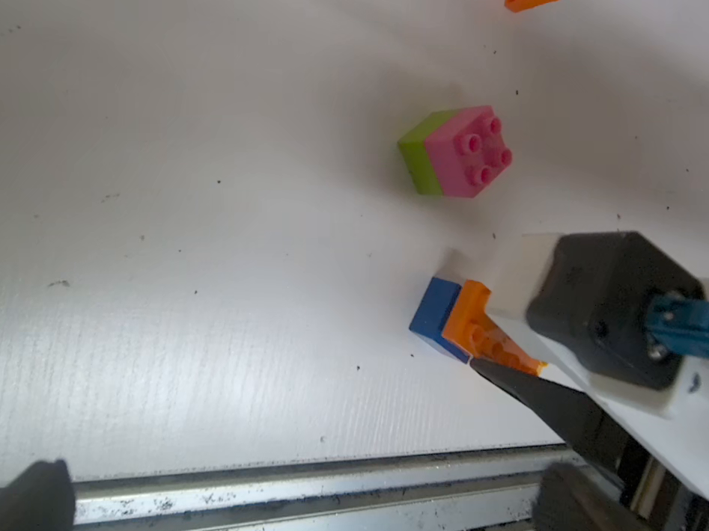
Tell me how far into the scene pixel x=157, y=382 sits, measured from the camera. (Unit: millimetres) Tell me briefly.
Maybe 207 mm.
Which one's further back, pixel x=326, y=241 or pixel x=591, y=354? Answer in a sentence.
I'd go with pixel x=326, y=241.
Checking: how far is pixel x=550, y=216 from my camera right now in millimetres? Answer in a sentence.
That's 340 mm.
